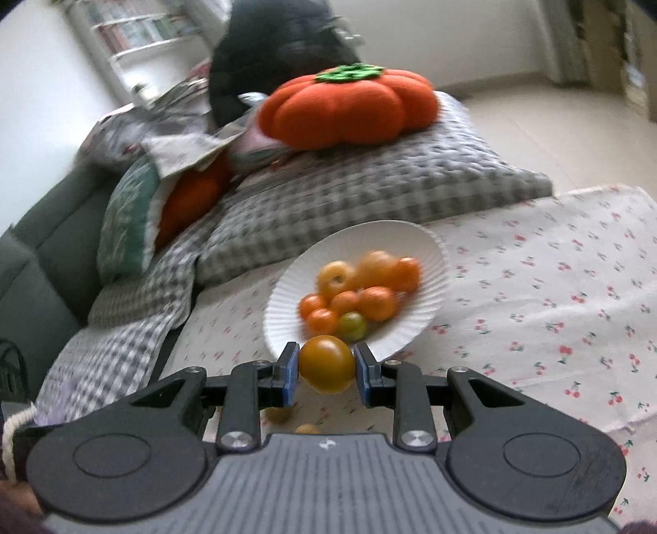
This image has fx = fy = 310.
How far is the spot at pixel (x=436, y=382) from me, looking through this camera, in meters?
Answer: 0.089 m
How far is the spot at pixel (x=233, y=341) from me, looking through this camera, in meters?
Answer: 0.422 m
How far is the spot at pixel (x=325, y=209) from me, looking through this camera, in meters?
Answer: 0.453 m
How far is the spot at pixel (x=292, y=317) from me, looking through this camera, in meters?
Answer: 0.357 m
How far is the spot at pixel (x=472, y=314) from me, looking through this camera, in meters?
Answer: 0.283 m
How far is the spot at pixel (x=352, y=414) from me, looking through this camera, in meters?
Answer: 0.267 m
